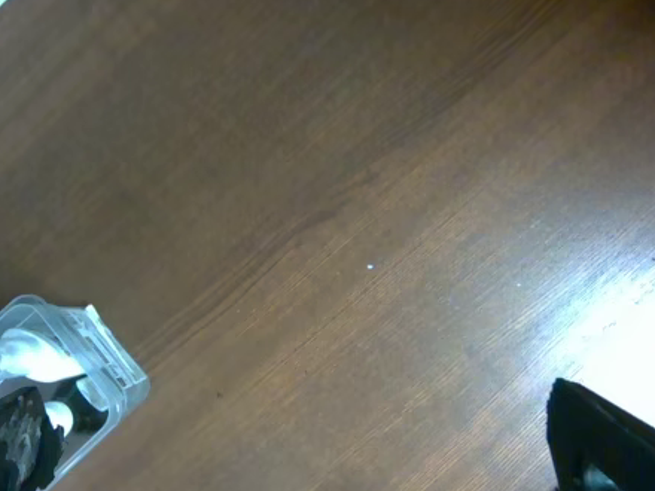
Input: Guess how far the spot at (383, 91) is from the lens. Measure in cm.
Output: 47.4 cm
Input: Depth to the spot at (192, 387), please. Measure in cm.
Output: 45.7 cm
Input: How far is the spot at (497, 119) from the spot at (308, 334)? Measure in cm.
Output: 26.9 cm
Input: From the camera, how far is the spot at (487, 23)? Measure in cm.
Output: 47.7 cm
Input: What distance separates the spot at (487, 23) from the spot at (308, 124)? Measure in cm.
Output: 19.7 cm
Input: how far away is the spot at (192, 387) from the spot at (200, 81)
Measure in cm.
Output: 30.6 cm
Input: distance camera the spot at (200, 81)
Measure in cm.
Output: 48.0 cm
